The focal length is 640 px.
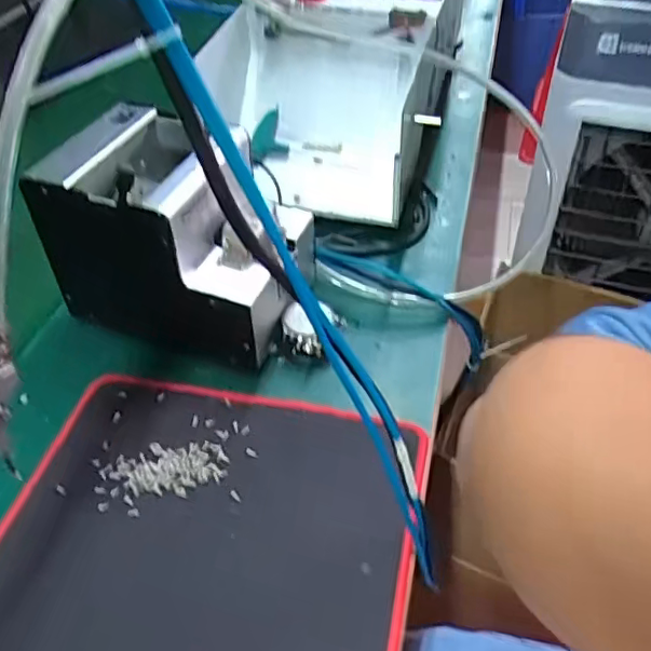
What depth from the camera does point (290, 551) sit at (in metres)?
0.417

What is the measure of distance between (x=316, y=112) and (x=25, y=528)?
505 mm

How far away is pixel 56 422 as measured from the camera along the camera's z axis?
1.572ft

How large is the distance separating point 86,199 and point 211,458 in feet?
0.658

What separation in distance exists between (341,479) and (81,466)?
183 mm

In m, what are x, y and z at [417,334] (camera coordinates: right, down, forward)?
(0.080, 0.008, 0.554)

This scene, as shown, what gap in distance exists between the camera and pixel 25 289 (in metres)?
0.670

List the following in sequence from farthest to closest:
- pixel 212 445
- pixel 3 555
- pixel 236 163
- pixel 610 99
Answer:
pixel 610 99
pixel 212 445
pixel 3 555
pixel 236 163

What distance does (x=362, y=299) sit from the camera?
57.9 cm

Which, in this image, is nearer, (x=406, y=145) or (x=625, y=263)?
(x=406, y=145)

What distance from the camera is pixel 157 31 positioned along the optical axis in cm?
23.1

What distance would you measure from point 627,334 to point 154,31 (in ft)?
0.702

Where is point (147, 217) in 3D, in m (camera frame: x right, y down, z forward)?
(-0.120, -0.073, 0.432)

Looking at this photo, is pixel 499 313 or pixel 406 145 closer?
pixel 406 145

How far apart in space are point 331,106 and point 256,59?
9.4 cm

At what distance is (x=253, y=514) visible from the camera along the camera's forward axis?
42.6cm

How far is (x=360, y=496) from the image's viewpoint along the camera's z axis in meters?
0.424

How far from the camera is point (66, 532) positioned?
419 millimetres

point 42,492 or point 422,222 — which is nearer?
point 42,492

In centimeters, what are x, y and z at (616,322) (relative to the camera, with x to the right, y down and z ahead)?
(12.1, -0.1, 26.3)

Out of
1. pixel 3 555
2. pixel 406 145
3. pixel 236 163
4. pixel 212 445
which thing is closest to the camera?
pixel 236 163

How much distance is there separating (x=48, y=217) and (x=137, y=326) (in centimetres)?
10.8

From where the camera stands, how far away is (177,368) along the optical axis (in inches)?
20.98
